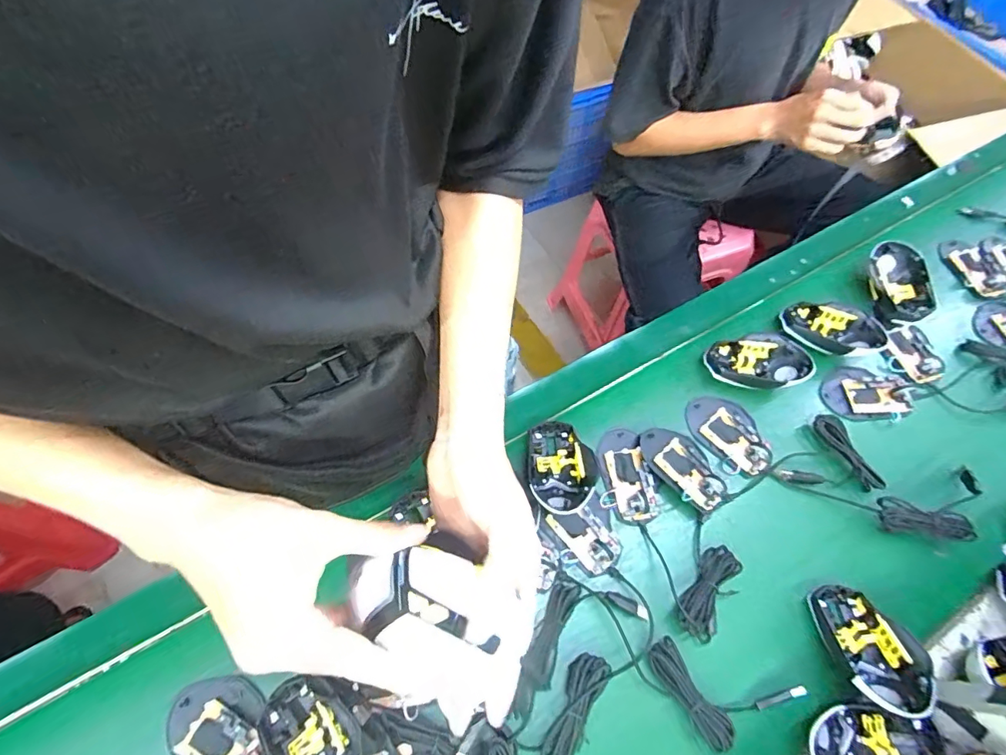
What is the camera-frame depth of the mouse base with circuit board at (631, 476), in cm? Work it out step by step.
Opposite edges: (611, 430), (645, 524)
Actual span across the line of sight ≈ 11.5 cm
Apparent span = √((645 - 611)² + (524 - 430)²) = 100 px
Focal length ≈ 490 px
Distance from the camera = focal length · actual span / apparent span = 490 · 11.5 / 100 = 56.4 cm
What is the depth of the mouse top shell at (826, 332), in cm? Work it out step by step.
Opposite edges: (782, 329), (884, 329)
Actual span across the line of sight ≈ 13.5 cm
Apparent span = 884 - 782 = 102 px
Distance from the camera = focal length · actual span / apparent span = 490 · 13.5 / 102 = 64.9 cm
